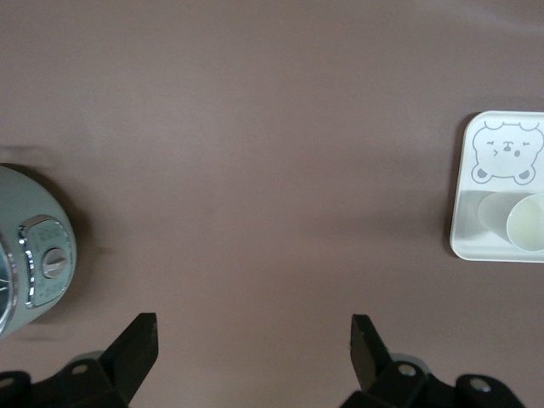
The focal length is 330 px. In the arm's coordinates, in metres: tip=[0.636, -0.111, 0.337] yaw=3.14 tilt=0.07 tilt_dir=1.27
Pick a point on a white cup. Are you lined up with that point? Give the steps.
White cup: pixel (514, 216)
Spot straight below the gripper: (272, 213)
Error right in the image ≈ 0.306 m
Error up in the image ≈ 0.006 m
Image right, in the arm's axes = (cos(yaw), sin(yaw)) = (cos(3.14), sin(3.14)) = (-1.000, 0.002)
Image up, in the arm's axes = (-sin(yaw), cos(yaw)) = (-0.002, -1.000)
Move = error right × image right + error up × image up = 0.306 × (-1.000, 0.002) + 0.006 × (-0.002, -1.000) = (-0.306, -0.005) m
New position = tip + move = (0.636, -0.111) + (-0.306, -0.005) = (0.330, -0.116) m
Distance to move = √((-0.306)² + (-0.005)²) = 0.306 m
Lined up (within 0.02 m)? 0.306 ≥ 0.02, so no
